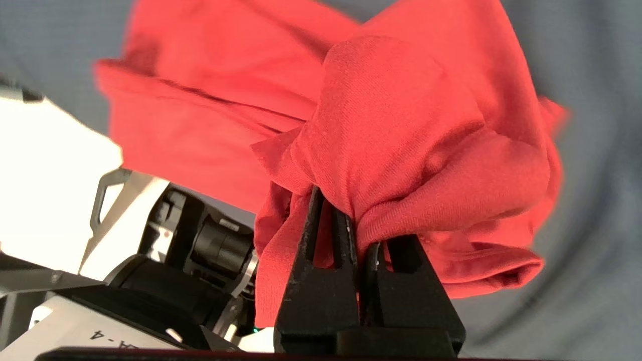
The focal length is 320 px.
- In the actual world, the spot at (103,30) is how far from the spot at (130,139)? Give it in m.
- roughly 0.081 m
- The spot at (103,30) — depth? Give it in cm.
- roughly 23.8 cm
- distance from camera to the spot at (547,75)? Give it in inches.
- roughly 8.6 in
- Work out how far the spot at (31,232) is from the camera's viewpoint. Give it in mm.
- roughly 882 mm
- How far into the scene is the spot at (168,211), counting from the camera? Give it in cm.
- roughly 70.4 cm
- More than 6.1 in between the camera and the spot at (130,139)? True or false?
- true
